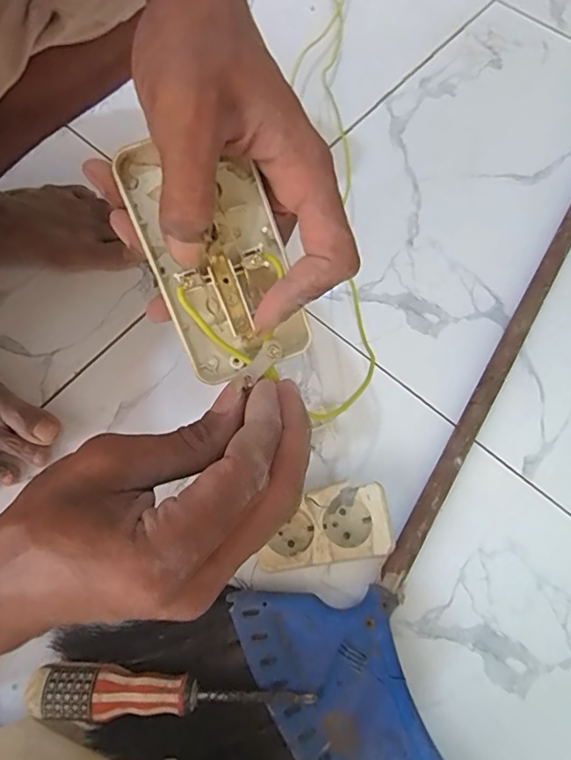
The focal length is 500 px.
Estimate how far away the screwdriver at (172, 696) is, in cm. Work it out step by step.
Edges: (25, 693), (316, 695)
Real span across the line of sight ≈ 20.1 cm
Span in the image = sqrt((316 - 25)^2 + (695 - 693)^2) = 291 px
Depth = focal length * real span / span in the image = 500 * 20.1 / 291 = 34.5 cm
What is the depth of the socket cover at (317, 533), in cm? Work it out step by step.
Edges: (258, 553), (393, 539)
Real span across the line of sight ≈ 10.8 cm
Span in the image = sqrt((393 - 258)^2 + (553 - 539)^2) = 136 px
Depth = focal length * real span / span in the image = 500 * 10.8 / 136 = 39.7 cm
